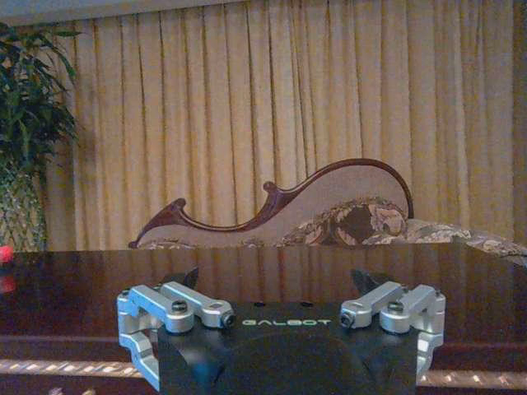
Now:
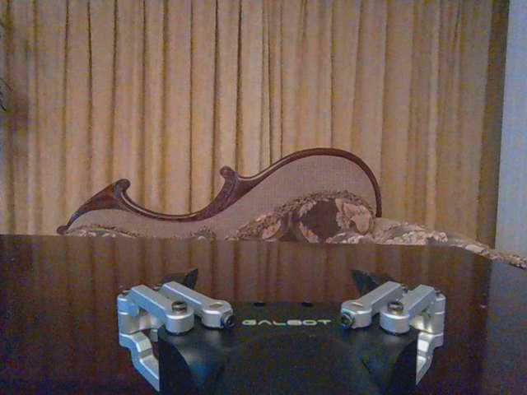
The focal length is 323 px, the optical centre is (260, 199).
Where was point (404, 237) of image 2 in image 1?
[433, 236]
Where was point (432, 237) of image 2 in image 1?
[457, 235]
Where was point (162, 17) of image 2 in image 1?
[202, 53]
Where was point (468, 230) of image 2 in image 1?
[504, 225]
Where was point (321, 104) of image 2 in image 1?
[350, 116]
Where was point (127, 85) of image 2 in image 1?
[175, 115]
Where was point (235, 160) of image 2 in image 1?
[274, 174]
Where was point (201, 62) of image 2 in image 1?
[238, 88]
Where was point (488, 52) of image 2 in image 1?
[513, 51]
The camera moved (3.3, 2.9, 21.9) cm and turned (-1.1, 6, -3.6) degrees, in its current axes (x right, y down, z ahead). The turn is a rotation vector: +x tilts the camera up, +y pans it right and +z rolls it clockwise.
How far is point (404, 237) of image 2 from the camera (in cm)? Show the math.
Same point in image 1: (433, 236)
Lens distortion: small
With the camera's turn undone = (433, 236) rotated by (1.1, -6, 3.6) degrees = (389, 237)
Disparity in x = 389 - 404 = -15 px
Pixels from centre = 389 - 260 = 129 px
Depth = (focal length × move right - pixels from centre × move ahead) / disparity = (323 × 3.3 - 129 × 21.9) / (-15) = (1065.9 - 2825.1) / (-15) = -1759.2 / (-15) = 117.3 cm
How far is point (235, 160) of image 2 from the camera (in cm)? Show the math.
Same point in image 1: (274, 174)
Lens distortion: small
With the camera's turn undone = (274, 174) rotated by (1.1, -6, 3.6) degrees = (242, 168)
Disparity in y = 168 - 160 = 8 px, too small to triangulate
Depth by eye ≈ 215.2 cm
